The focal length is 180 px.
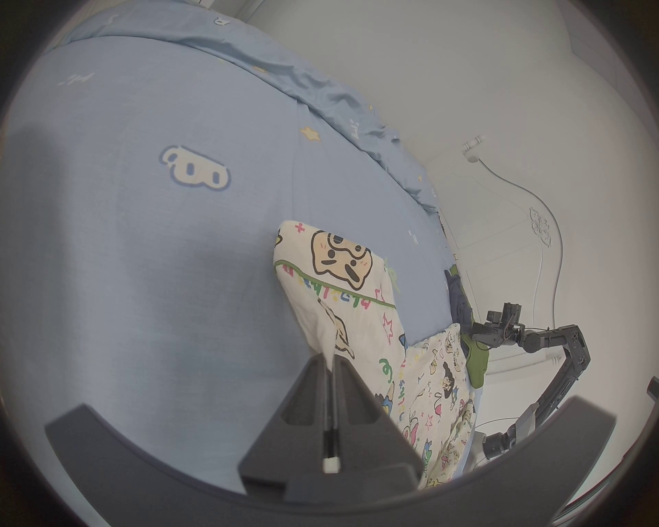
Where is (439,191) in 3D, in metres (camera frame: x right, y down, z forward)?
(0.752, -0.490, 1.050)

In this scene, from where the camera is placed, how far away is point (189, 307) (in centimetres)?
7.3

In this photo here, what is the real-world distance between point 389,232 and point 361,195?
0.252 feet

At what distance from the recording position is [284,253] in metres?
0.113

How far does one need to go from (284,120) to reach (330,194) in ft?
0.418

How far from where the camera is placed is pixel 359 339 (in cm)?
12.7

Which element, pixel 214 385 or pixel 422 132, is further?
pixel 422 132

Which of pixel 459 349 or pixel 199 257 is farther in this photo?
pixel 459 349

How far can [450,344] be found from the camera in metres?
0.325

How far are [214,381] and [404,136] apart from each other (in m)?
1.937

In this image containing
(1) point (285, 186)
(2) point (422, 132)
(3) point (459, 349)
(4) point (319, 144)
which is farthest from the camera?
(2) point (422, 132)

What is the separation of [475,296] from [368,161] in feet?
3.120

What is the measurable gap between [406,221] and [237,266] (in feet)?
1.300

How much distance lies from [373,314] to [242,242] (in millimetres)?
110

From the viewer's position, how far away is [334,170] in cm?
23.5

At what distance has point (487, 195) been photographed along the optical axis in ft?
2.621

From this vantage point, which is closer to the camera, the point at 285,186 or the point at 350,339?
the point at 350,339

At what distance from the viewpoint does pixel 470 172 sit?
2.896 feet

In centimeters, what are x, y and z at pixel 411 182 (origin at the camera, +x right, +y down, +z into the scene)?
(28.5, -28.2, 55.1)

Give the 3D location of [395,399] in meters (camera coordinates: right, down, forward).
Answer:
(0.062, 0.127, 0.135)

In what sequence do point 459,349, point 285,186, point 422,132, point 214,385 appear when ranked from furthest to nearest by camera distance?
point 422,132, point 459,349, point 285,186, point 214,385

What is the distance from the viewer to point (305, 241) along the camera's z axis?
12.1 cm

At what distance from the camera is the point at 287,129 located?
0.193 metres
